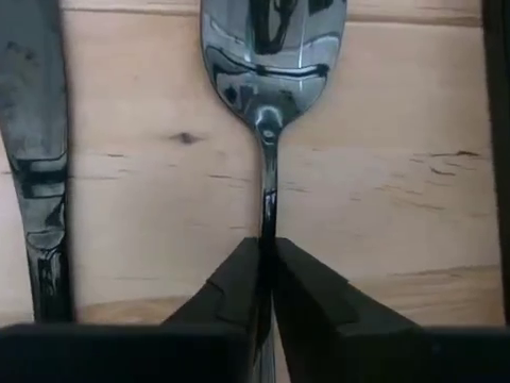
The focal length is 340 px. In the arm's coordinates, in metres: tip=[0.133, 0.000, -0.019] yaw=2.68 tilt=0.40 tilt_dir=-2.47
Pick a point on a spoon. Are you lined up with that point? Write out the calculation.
Spoon: pixel (267, 64)
Going straight down, the gripper lands at: (262, 251)
Error right in the picture ≈ -0.002 m
Error up in the picture ≈ 0.056 m
Picture right, in the arm's axes = (cos(yaw), sin(yaw)) = (cos(2.68), sin(2.68)) = (-0.895, 0.445)
Picture up, in the arm's axes = (-sin(yaw), cos(yaw)) = (-0.445, -0.895)
Move = error right · picture right + error up · picture up = -0.002 · (-0.895, 0.445) + 0.056 · (-0.445, -0.895) = (-0.023, -0.051) m
Target = tip + move = (0.133, 0.000) + (-0.023, -0.051) = (0.110, -0.051) m
Length of the move = √((-0.023)² + (-0.051)²) = 0.056 m
Lined up (within 0.02 m)? 0.056 ≥ 0.02, so no
